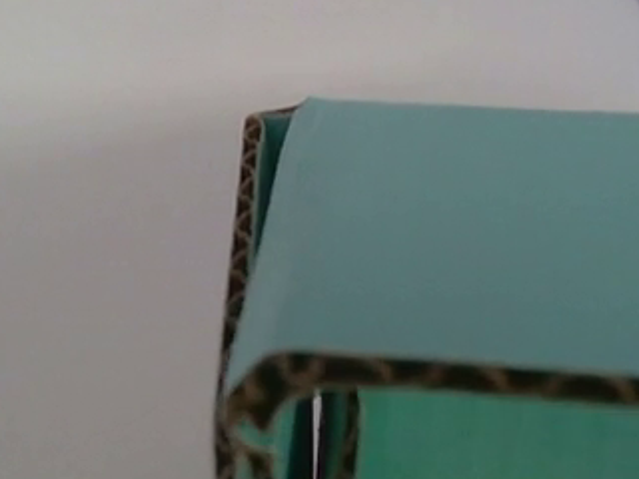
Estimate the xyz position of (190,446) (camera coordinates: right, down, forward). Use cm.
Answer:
(-3.5, 5.6, 20.8)

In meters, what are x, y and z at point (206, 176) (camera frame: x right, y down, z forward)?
(-0.038, -0.021, 0.267)

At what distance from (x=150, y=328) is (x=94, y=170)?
0.05m

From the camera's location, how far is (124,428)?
0.657 feet

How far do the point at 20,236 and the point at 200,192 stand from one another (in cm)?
6.6

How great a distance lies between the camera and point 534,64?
46.1 centimetres

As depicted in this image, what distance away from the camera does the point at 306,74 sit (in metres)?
0.33

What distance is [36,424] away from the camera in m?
0.19

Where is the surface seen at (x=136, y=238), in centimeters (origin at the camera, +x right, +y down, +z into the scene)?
(-5.5, 0.0, 23.6)

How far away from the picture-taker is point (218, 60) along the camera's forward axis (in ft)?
1.00

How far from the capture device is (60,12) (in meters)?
0.27

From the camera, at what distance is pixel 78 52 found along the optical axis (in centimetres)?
26.4

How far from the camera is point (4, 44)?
0.25 meters

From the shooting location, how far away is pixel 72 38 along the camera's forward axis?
0.874ft
